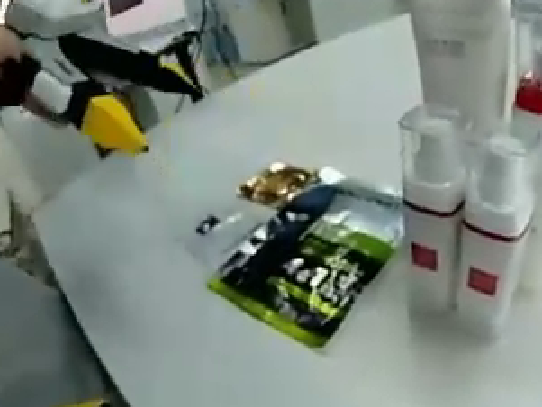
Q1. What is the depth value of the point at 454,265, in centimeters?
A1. 17.2 cm

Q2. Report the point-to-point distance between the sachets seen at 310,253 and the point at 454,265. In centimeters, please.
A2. 12.3 cm

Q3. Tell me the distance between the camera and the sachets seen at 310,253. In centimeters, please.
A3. 27.9 cm

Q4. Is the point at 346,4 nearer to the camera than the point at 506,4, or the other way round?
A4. the point at 506,4

